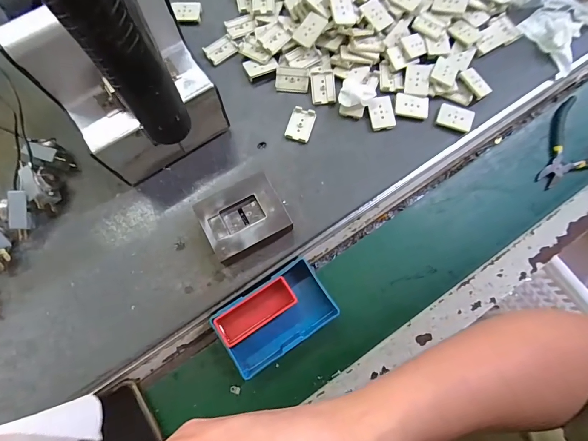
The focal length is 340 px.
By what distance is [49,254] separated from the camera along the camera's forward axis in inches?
13.80

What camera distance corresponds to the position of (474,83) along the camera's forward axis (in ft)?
1.278

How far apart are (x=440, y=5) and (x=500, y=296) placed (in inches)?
13.47

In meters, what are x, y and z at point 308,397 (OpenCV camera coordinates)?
(0.014, 0.180, 0.348)

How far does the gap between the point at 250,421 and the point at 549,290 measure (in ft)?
1.973

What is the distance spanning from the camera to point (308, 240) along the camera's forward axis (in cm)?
36.1

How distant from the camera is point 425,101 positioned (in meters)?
0.387

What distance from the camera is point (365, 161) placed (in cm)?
38.0

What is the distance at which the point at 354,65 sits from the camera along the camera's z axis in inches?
15.70

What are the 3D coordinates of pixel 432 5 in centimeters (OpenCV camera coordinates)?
(16.6, -25.7, 40.6)

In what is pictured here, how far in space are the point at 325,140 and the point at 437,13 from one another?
0.205m

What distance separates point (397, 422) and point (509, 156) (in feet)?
1.217

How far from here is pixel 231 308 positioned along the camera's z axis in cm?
34.3

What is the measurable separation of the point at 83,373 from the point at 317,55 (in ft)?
1.365

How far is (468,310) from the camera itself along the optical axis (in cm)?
36.7

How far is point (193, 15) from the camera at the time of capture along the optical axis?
16.62 inches

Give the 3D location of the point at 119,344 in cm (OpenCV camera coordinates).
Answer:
(-16.8, 11.9, 32.7)

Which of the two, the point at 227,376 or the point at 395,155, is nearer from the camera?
the point at 227,376

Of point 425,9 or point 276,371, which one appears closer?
point 276,371

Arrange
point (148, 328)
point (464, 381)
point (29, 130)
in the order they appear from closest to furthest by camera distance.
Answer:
point (464, 381)
point (148, 328)
point (29, 130)

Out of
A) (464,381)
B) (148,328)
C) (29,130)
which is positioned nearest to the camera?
(464,381)

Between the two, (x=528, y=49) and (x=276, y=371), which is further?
(x=528, y=49)

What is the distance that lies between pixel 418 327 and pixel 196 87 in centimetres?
32.9
